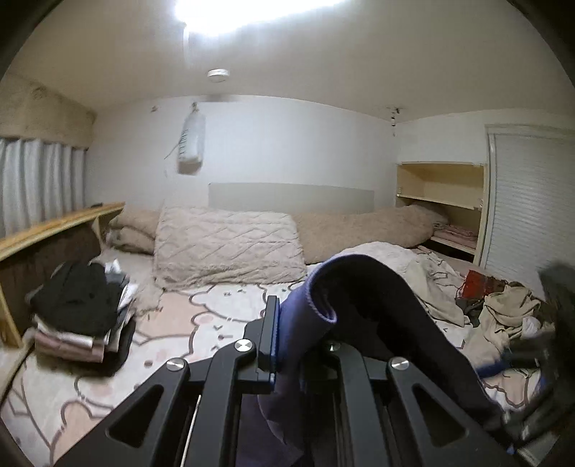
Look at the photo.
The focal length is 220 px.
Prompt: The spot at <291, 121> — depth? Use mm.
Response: 1226 mm

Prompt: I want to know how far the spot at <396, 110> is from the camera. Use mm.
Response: 1161 mm

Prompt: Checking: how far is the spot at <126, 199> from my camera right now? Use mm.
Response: 1066 mm

